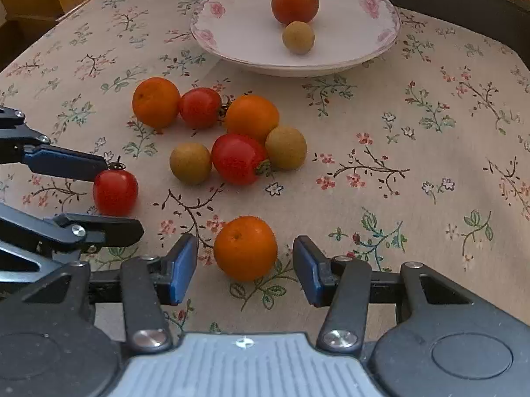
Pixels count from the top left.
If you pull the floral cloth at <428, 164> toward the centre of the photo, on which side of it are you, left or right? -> left
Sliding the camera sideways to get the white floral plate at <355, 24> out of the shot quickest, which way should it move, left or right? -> left
